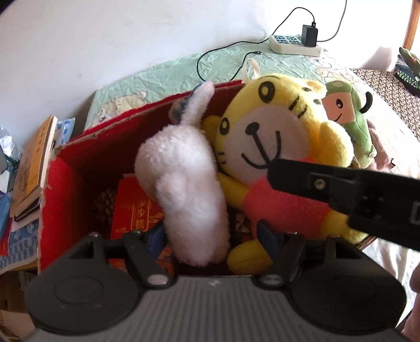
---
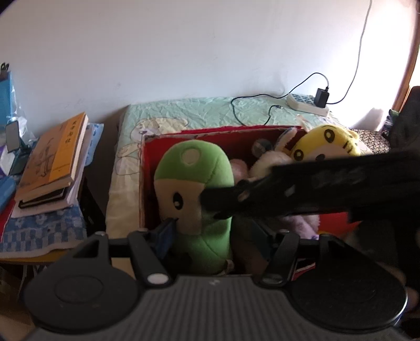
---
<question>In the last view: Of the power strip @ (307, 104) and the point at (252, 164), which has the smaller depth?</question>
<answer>The point at (252, 164)</answer>
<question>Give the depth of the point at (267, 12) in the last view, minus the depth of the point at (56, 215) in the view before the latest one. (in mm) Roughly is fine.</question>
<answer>311 mm</answer>
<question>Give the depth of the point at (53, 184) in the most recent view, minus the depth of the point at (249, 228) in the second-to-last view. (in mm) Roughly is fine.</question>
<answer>97 mm</answer>
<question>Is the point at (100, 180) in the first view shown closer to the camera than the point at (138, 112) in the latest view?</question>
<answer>Yes</answer>
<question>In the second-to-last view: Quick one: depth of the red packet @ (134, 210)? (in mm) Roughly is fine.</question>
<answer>214 mm</answer>
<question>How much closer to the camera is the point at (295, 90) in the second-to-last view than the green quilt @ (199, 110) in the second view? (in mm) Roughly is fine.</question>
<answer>425 mm</answer>
